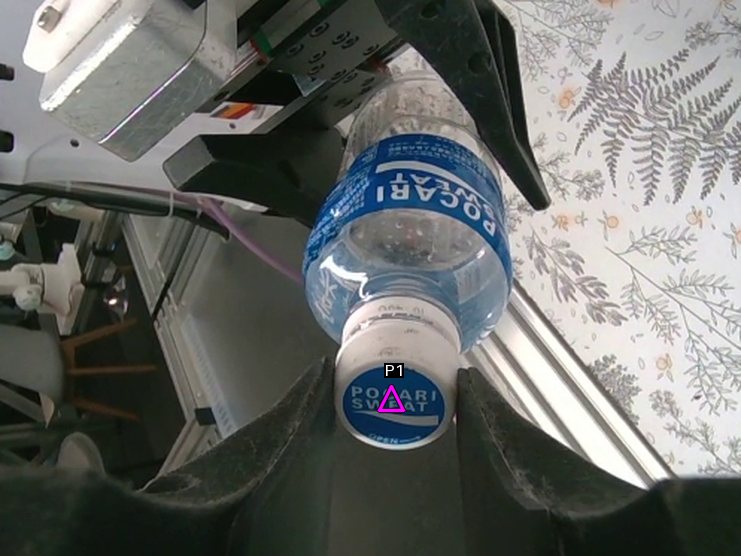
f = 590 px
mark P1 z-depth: 0.14 m
